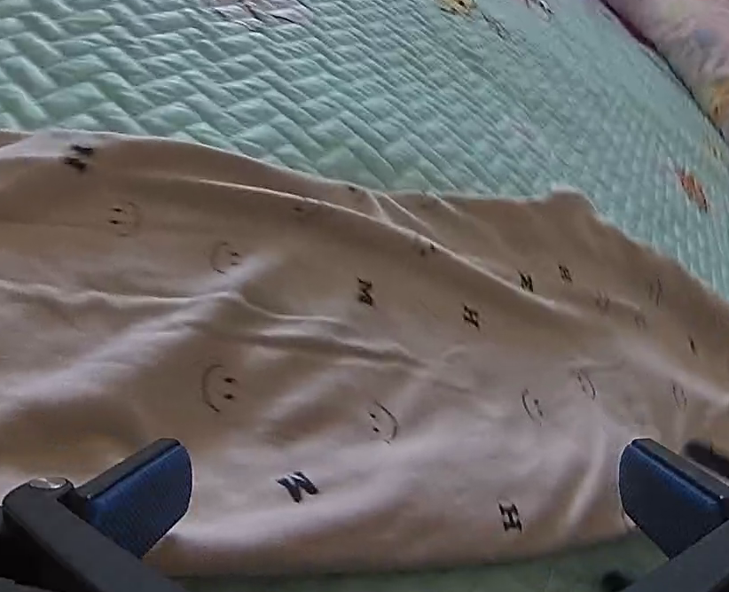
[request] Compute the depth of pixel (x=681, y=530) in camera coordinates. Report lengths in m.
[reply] 0.106 m
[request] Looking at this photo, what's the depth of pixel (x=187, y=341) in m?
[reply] 0.201 m
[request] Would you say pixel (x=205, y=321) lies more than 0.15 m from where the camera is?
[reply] yes
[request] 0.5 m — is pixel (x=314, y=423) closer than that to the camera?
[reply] yes
